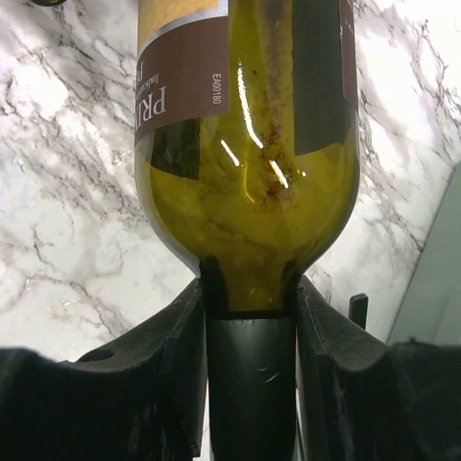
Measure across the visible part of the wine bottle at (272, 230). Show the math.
Physical size ≈ 5.6 cm
Endpoints: (156, 230), (340, 230)
Apparent size = 340 − 156 = 184 px
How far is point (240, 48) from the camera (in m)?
0.09
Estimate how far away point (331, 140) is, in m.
0.10
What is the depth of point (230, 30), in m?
0.09
